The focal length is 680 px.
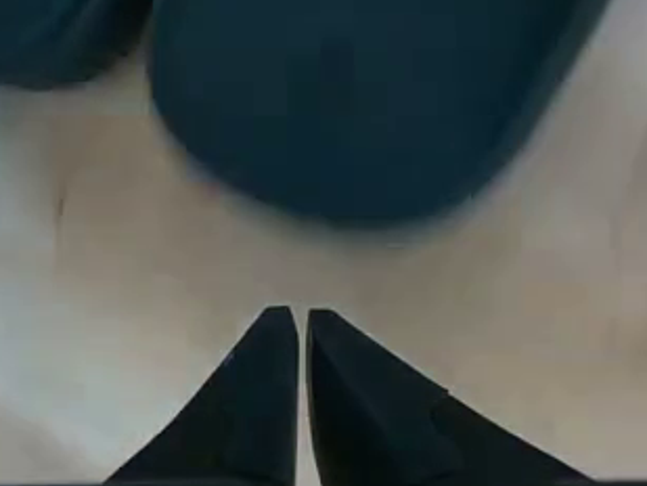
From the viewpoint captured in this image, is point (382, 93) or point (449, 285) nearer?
point (382, 93)

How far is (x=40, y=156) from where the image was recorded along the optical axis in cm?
17.1

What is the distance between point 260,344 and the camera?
9.0cm

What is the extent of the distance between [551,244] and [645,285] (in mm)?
18

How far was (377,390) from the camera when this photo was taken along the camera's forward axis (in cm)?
7.9

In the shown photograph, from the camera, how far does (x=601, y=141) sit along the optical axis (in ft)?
0.433

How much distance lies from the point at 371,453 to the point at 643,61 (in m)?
0.093

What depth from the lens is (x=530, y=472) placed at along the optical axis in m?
0.063

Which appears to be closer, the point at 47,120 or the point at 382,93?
the point at 382,93

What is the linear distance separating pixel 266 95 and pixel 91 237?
3.37 inches

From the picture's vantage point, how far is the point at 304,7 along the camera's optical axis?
10.2 cm

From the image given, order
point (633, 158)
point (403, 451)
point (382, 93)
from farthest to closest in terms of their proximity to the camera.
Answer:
point (633, 158), point (382, 93), point (403, 451)

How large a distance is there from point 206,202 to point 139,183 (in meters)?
0.019

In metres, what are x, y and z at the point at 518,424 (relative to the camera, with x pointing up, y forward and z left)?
(-0.037, 0.143, -0.039)

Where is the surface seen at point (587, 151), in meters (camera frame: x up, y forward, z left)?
(0.017, 0.133, -0.049)

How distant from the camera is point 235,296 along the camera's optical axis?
0.523 ft

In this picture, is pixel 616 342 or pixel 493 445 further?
pixel 616 342

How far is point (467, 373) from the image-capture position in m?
0.145

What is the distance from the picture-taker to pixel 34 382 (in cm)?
18.1

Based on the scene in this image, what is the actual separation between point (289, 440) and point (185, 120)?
0.192 feet

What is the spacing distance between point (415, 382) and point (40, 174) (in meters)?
0.129

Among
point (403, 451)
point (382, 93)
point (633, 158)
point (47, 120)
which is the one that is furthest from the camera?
point (47, 120)

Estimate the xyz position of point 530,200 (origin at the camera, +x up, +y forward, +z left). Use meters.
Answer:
(0.008, 0.137, -0.040)
